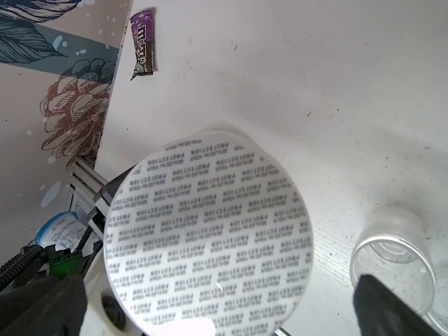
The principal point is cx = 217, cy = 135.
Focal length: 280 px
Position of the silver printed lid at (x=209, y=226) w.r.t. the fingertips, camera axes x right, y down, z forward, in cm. [-0.5, -1.6, 1.3]
